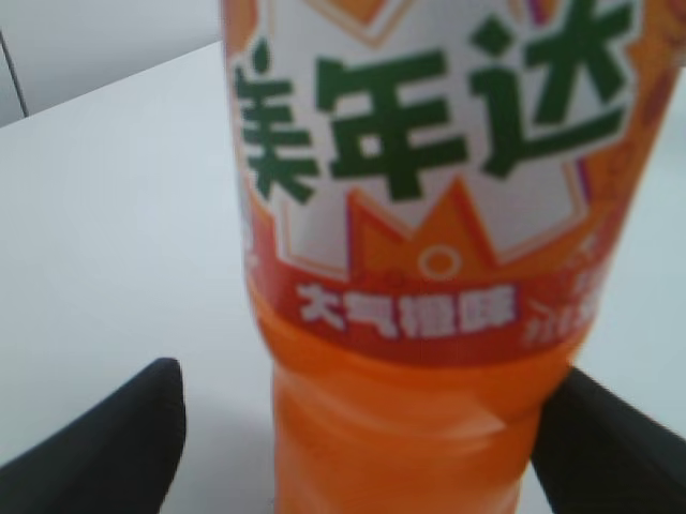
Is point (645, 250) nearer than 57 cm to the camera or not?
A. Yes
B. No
A. Yes
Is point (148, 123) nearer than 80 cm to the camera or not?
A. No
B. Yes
B. Yes
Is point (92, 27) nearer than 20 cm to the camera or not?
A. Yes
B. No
B. No
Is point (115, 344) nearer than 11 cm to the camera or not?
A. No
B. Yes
A. No
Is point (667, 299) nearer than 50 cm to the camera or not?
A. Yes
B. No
A. Yes
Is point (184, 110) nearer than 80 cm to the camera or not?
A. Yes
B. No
A. Yes
